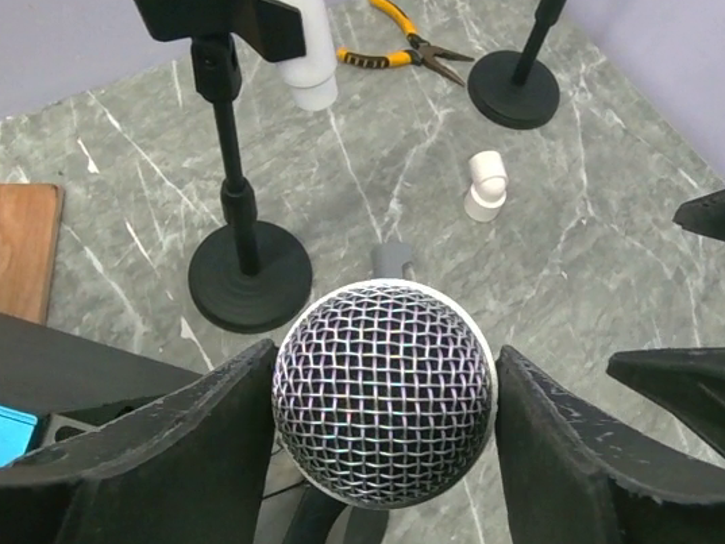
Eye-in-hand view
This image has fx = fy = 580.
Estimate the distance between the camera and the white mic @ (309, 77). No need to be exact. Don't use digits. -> Two hundred ninety-five millimetres
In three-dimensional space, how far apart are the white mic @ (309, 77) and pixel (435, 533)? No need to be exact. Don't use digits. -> Three hundred sixty-five millimetres
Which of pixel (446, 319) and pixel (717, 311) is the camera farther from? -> Pixel (717, 311)
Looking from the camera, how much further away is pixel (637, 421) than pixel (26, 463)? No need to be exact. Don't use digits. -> Four hundred forty-five millimetres
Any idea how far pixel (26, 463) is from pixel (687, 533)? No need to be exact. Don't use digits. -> Seventy-eight millimetres
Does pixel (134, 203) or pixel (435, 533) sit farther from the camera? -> Pixel (134, 203)
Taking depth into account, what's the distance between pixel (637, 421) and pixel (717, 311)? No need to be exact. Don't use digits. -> One hundred sixty-four millimetres
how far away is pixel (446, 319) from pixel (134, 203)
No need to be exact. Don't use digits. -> Five hundred five millimetres
